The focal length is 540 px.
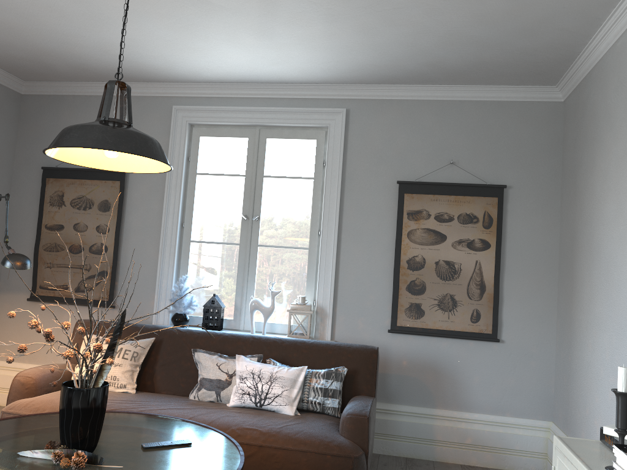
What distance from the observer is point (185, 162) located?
4.46 metres

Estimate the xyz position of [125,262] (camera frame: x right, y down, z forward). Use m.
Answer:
(-1.54, 0.25, 4.45)

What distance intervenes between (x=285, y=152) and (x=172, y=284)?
54.8 inches

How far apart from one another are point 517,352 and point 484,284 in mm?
535

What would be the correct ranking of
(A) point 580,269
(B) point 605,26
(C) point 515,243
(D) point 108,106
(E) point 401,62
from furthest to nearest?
1. (C) point 515,243
2. (E) point 401,62
3. (A) point 580,269
4. (B) point 605,26
5. (D) point 108,106

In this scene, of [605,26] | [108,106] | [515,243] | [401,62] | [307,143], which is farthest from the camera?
[307,143]

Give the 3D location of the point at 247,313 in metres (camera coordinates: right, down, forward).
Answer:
(-0.52, 0.64, 4.28)

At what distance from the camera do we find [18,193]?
15.3 feet

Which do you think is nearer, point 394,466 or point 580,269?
point 580,269

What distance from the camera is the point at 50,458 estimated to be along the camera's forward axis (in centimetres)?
207

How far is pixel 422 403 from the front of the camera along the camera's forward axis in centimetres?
396

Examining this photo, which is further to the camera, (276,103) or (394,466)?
(276,103)

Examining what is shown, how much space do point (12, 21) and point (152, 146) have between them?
2.11 metres

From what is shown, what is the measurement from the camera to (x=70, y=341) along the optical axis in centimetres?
215

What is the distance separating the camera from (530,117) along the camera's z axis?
4.01 m

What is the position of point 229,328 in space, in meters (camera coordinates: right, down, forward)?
(-0.67, 0.77, 4.29)

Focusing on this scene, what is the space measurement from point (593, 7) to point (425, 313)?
7.25 feet

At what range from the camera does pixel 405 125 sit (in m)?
4.16

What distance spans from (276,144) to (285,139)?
0.09 metres

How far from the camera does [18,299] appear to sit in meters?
4.58

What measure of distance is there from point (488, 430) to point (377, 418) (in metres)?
0.78

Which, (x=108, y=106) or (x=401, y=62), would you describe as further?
(x=401, y=62)

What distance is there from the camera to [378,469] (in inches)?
143
